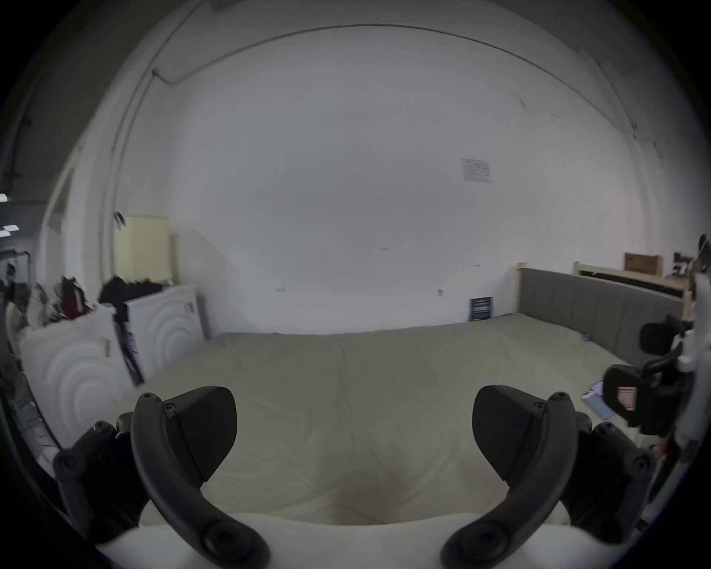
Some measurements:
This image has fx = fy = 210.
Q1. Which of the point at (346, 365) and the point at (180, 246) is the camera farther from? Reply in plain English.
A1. Out of the point at (346, 365) and the point at (180, 246), the one further from the camera is the point at (180, 246).

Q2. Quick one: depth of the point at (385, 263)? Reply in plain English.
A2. The estimated depth of the point at (385, 263) from the camera is 1216 mm.

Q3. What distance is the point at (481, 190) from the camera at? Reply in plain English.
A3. The point at (481, 190) sits 1137 mm from the camera.

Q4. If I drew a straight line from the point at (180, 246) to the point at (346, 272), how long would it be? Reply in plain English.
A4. Going straight from the point at (180, 246) to the point at (346, 272) covers 1286 mm.

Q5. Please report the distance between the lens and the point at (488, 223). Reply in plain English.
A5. Relative to the camera, the point at (488, 223) sits at a depth of 1167 mm.

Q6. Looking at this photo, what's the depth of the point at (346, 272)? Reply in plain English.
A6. From the lens, the point at (346, 272) is about 1225 mm away.

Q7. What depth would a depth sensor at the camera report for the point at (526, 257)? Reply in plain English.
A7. Relative to the camera, the point at (526, 257) sits at a depth of 1192 mm.

